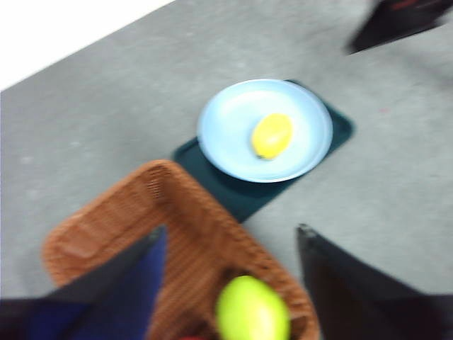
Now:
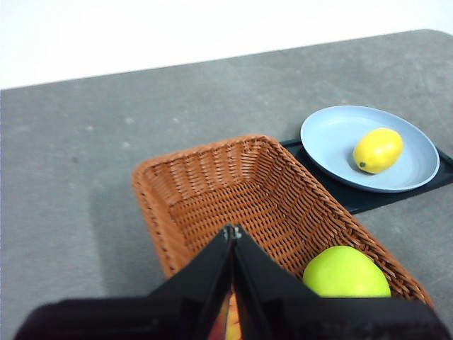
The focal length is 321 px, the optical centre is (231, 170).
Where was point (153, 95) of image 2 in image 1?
[42, 115]
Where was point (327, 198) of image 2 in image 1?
[227, 223]
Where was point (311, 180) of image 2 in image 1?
[210, 206]
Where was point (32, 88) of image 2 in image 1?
out of view
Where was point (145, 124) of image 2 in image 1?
[44, 159]
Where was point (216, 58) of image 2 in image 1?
[98, 38]
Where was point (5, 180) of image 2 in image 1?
out of view
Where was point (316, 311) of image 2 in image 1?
on the gripper
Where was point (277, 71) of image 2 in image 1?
[169, 39]
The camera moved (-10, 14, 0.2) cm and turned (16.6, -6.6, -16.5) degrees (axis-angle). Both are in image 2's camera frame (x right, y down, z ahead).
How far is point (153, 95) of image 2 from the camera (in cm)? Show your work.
Match in image 1: (42, 115)
Lens distortion: small
With the camera's turn undone = (42, 115) rotated by (-16.6, 6.6, 16.5) degrees = (101, 166)
Shift in y = 166 - 95 = 71 px
Pixels from centre = 166 - 170 = -4 px
Depth = (focal length · move down - pixels from centre · move ahead) / shift = (321 · 14 - (-4) · 0.2) / 71 = (4494 - (-0.8)) / 71 = 4494.8 / 71 = 63.3 cm
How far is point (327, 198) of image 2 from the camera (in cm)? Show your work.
Match in image 1: (227, 223)
Lens distortion: small
With the camera's turn undone = (227, 223) rotated by (-16.6, 6.6, 16.5) degrees = (235, 327)
Shift in y = 327 - 198 = 129 px
Pixels from centre = 327 - 170 = 157 px
Depth = (focal length · move down - pixels from centre · move ahead) / shift = (321 · 14 - 157 · 0.2) / 129 = (4494 - 31.4) / 129 = 4462.6 / 129 = 34.6 cm
